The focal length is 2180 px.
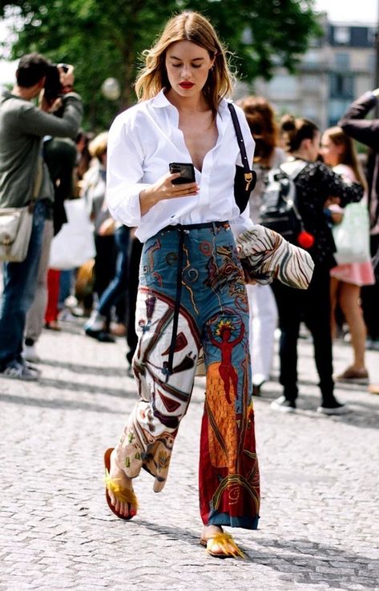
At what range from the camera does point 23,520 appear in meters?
8.05

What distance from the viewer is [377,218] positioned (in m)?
16.5

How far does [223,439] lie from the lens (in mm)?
7596

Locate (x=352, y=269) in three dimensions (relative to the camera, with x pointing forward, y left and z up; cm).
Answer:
(1879, -141, 22)

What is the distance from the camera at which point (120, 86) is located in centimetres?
6364

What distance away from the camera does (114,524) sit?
818cm

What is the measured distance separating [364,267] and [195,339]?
11446 mm

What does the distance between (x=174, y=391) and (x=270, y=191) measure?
255 inches

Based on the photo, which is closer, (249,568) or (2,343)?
(249,568)

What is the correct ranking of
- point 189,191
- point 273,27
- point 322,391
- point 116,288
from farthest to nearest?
1. point 273,27
2. point 116,288
3. point 322,391
4. point 189,191

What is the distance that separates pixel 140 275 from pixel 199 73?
0.76m

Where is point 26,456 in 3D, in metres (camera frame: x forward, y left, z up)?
(10.32, 0.78, -0.76)

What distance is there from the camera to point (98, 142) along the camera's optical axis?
2153 cm

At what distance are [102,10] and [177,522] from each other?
4724 centimetres

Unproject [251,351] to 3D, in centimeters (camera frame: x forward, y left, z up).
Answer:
(1573, -45, -40)

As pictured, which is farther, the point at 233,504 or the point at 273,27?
the point at 273,27

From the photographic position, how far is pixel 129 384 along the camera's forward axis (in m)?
16.1

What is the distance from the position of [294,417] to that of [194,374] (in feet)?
20.8

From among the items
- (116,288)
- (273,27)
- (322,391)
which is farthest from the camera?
(273,27)

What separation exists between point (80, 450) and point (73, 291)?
22.3 m

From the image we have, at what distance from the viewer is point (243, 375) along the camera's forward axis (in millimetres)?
7635

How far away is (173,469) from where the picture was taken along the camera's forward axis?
10.3 meters
